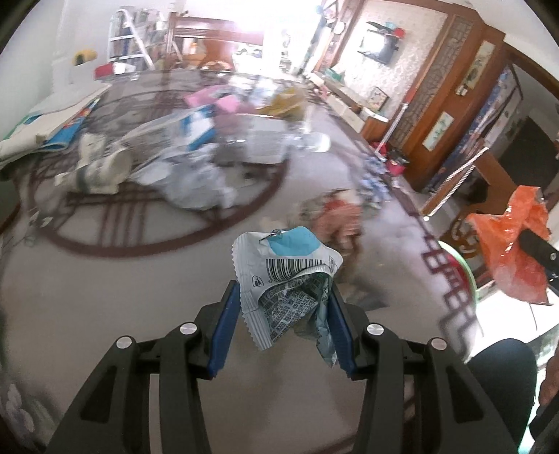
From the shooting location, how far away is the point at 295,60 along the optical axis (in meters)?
3.836

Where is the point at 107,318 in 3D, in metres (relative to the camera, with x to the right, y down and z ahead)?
(-0.136, 0.071, 0.125)

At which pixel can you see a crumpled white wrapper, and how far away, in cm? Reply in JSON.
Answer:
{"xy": [285, 274], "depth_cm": 10.9}

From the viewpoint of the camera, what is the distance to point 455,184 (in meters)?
0.590

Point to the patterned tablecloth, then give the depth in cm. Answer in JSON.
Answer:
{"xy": [136, 278], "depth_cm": 15.6}

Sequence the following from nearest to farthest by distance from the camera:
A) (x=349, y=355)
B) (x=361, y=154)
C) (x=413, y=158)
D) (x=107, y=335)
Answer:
(x=349, y=355), (x=107, y=335), (x=361, y=154), (x=413, y=158)

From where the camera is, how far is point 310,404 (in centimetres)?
13.1

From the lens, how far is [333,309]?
95 mm

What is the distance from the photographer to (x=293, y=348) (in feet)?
0.523

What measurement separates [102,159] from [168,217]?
0.315 ft

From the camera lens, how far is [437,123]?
1727 millimetres

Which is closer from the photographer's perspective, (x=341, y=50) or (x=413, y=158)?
(x=413, y=158)

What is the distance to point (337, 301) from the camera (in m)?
0.097

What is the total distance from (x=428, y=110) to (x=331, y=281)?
2.577m

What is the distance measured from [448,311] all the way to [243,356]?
10.69 inches

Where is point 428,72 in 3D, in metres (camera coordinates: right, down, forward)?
(1.630, -1.726, 1.593)

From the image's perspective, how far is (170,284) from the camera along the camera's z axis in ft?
0.536

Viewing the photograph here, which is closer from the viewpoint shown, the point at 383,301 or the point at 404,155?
the point at 383,301

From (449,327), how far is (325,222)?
0.767 ft
